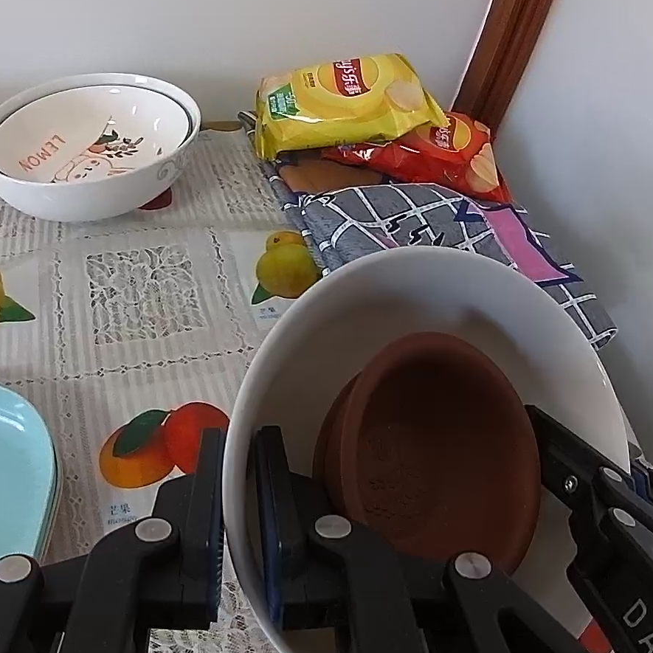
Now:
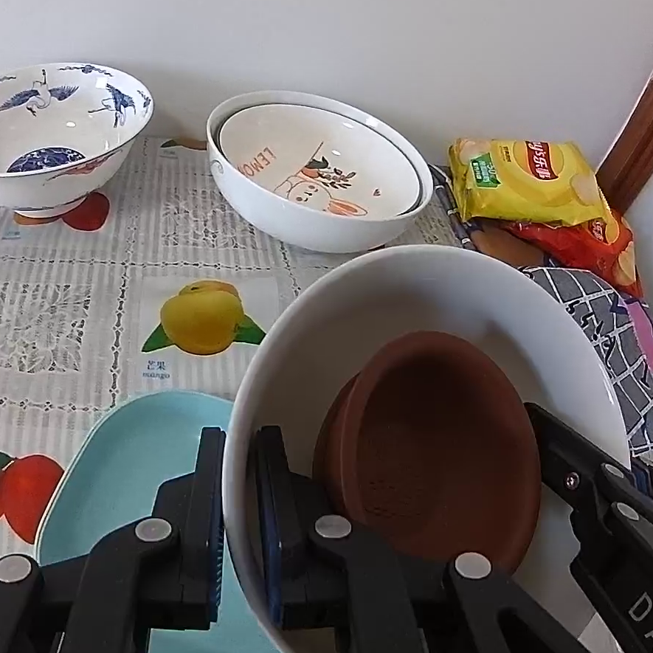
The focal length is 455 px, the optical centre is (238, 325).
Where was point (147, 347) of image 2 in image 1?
out of view
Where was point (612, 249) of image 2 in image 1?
[462, 155]
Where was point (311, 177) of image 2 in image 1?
[96, 152]
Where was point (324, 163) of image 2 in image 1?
[113, 136]
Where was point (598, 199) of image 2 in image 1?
[423, 102]
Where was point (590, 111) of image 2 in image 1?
[432, 21]
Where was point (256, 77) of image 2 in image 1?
[43, 72]
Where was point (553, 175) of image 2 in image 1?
[364, 89]
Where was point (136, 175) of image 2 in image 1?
out of view
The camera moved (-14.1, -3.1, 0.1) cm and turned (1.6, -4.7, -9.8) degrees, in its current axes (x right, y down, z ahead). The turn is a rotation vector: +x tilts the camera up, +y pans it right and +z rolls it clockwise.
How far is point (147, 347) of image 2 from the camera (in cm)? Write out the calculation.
In image 1: out of view, so can't triangulate
Depth ≈ 28.8 cm
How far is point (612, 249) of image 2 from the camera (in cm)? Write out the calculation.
In image 1: (462, 155)
Lens distortion: too large to triangulate
Depth ≈ 38.1 cm
